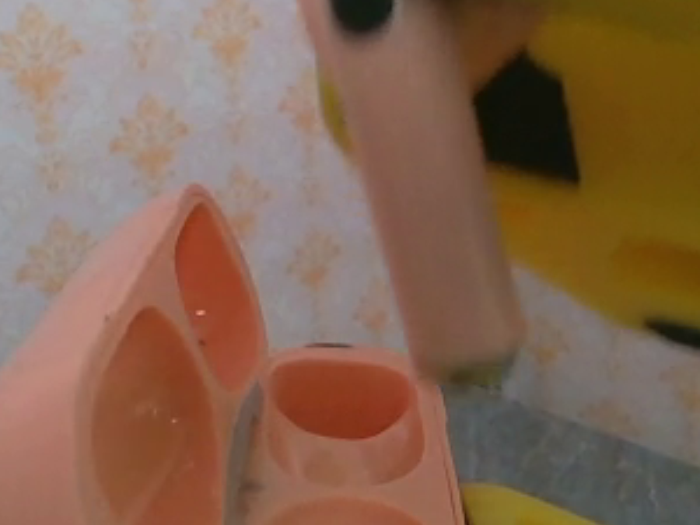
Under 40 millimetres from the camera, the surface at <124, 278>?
no
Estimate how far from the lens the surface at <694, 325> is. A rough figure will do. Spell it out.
seventy-one millimetres
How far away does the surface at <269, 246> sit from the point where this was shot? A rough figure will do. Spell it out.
six hundred seventy-six millimetres
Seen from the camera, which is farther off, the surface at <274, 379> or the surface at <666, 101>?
the surface at <274, 379>
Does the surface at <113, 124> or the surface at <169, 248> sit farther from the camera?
the surface at <113, 124>
